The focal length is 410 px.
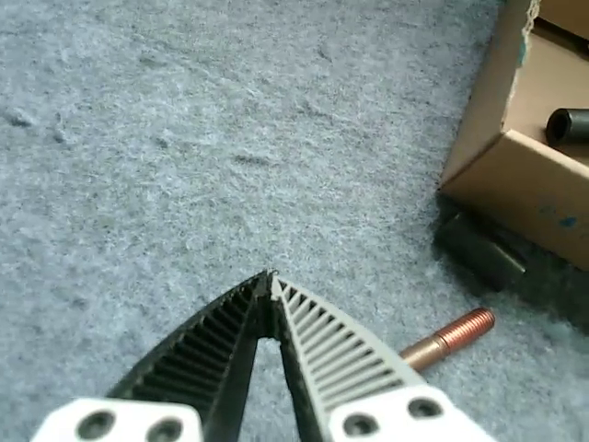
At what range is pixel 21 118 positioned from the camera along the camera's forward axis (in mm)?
177

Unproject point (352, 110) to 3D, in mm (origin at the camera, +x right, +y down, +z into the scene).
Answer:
(28, -54, 201)

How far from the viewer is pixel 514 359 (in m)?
0.169

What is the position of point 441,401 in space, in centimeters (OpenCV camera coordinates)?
(2.7, 3.3, 7.6)

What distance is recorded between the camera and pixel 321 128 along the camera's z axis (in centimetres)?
19.5

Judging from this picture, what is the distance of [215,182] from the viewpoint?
17.8 cm

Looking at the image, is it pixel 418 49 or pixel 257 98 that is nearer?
pixel 257 98

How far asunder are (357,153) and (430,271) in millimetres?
62

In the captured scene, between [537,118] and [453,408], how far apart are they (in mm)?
187

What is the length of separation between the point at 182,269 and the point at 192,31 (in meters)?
0.119

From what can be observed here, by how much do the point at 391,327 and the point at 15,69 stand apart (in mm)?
198

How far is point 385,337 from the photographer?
0.165 meters

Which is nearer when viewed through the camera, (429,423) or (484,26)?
(429,423)

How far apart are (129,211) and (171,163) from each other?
2.7 centimetres

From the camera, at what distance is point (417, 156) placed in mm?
197

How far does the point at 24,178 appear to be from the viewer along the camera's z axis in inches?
6.62

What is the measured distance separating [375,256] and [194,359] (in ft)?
0.337

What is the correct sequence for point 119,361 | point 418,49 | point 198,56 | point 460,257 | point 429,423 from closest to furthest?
point 429,423
point 119,361
point 460,257
point 198,56
point 418,49

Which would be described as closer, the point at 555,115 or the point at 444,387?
the point at 444,387

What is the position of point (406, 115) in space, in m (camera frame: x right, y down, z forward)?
(0.055, -0.052, 0.204)

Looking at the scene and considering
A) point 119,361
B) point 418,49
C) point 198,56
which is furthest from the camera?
point 418,49

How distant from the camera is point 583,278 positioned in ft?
0.611

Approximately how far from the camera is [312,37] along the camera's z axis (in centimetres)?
21.3
